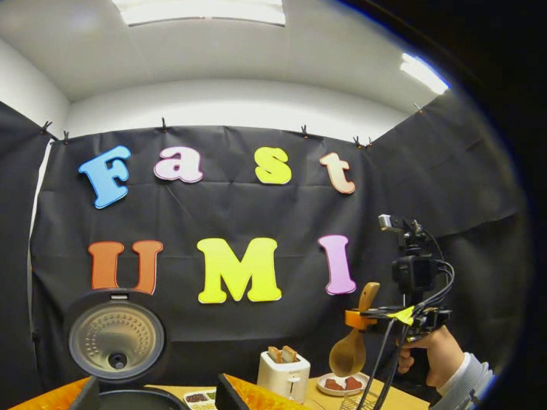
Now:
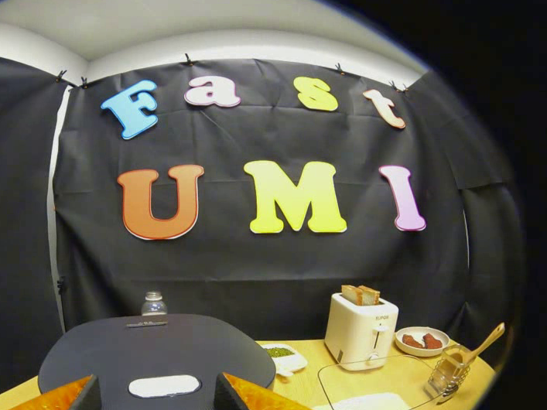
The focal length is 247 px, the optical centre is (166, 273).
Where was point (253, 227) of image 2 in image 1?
[200, 298]
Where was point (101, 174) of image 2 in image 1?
[74, 240]
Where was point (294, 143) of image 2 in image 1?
[244, 220]
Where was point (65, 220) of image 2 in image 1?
[41, 280]
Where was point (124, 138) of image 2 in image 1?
[97, 207]
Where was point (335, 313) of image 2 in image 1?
[262, 368]
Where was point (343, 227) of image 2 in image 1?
[278, 295]
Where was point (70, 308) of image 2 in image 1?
[42, 357]
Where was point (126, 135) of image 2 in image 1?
[98, 204]
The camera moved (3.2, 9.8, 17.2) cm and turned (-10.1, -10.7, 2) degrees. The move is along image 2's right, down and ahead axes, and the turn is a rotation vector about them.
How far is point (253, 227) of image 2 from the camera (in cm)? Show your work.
Same point in image 1: (200, 298)
Lens distortion: too large to triangulate
Depth by eye ≈ 73.2 cm
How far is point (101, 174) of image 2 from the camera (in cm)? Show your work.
Same point in image 1: (74, 240)
Lens distortion: too large to triangulate
Depth by eye ≈ 84.6 cm
